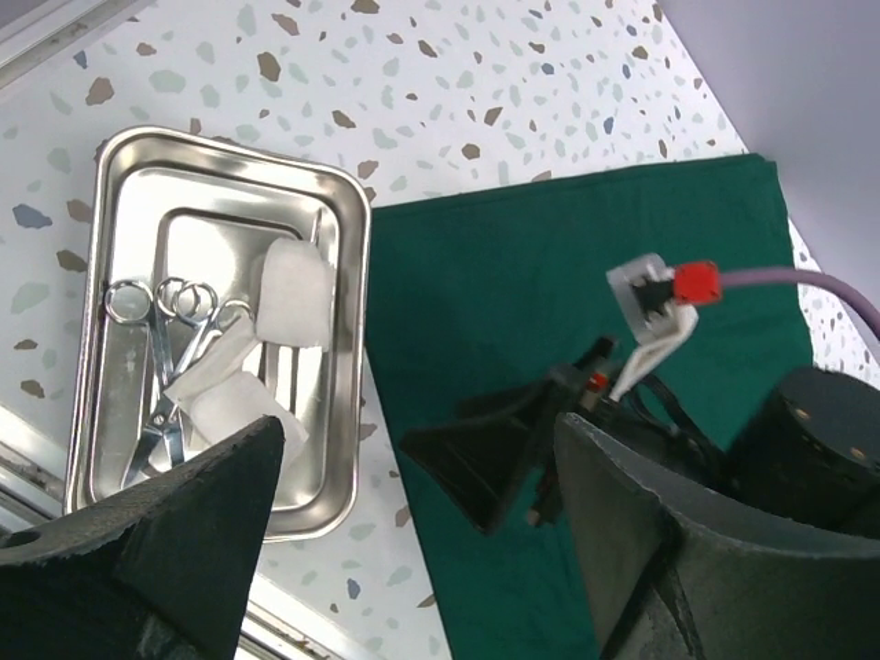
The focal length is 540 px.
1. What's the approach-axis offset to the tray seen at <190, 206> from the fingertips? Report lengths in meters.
0.212 meters
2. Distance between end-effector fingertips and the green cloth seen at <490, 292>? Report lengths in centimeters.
32.3 centimeters
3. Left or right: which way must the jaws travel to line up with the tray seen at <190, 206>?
Left
